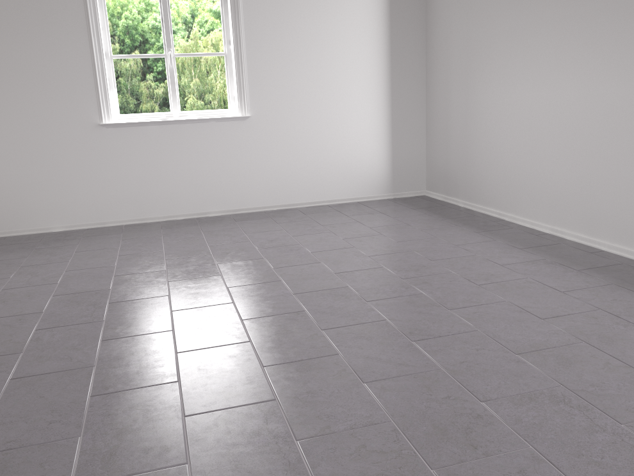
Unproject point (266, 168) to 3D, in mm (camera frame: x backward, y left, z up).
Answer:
(-5133, 454, 625)

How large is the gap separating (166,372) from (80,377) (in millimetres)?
321

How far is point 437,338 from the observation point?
7.51 ft

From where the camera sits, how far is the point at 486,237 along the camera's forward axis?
3863mm

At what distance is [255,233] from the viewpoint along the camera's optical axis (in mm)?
4311

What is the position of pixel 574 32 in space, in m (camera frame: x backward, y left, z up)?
(-3.48, -1.58, 1.25)

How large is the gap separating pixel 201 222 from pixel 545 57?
2908 mm

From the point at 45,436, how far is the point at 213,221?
3.18m

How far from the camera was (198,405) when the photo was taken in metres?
1.86

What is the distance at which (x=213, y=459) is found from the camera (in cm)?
158

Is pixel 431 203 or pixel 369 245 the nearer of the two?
pixel 369 245

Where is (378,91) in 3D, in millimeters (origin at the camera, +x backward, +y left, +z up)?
(-5276, -574, 1355)

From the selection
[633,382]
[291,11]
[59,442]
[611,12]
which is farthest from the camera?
[291,11]

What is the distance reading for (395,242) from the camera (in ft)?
12.6

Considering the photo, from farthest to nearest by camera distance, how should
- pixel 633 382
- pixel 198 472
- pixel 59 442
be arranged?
1. pixel 633 382
2. pixel 59 442
3. pixel 198 472

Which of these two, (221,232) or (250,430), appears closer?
(250,430)

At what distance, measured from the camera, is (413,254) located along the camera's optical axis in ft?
11.6

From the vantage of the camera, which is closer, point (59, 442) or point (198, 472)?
point (198, 472)

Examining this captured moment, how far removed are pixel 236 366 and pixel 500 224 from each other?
108 inches

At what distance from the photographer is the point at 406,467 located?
1502 millimetres

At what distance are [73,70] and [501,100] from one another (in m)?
3.35

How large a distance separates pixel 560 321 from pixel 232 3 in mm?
3752

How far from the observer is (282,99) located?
504 centimetres
